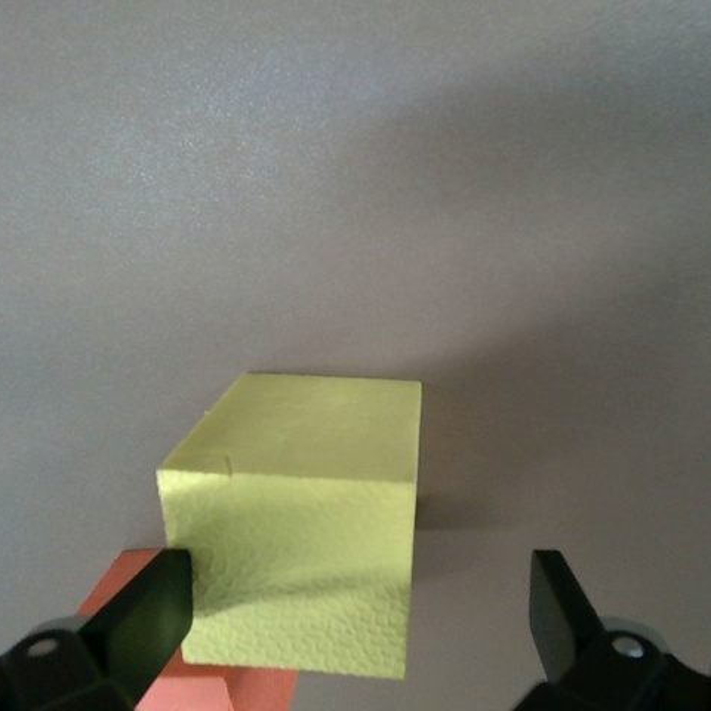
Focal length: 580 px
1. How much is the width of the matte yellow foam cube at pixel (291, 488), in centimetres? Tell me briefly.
Around 5.9 cm, I'd say.
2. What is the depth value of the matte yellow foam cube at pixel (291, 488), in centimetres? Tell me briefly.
Close to 13.1 cm.
